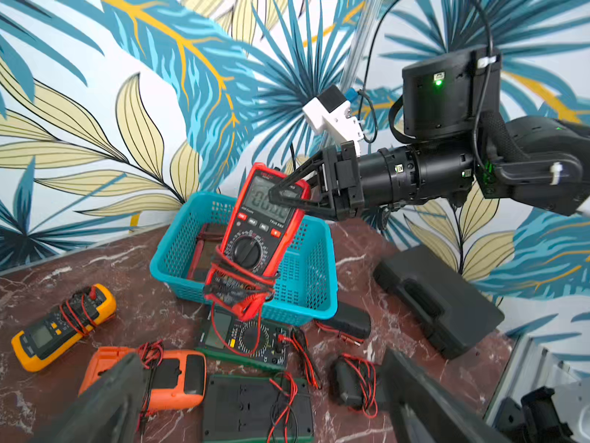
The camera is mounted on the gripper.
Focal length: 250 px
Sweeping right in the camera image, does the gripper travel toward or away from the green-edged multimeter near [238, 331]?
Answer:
away from
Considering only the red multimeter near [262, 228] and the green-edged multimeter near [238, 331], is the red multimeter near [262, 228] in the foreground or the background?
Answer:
the foreground
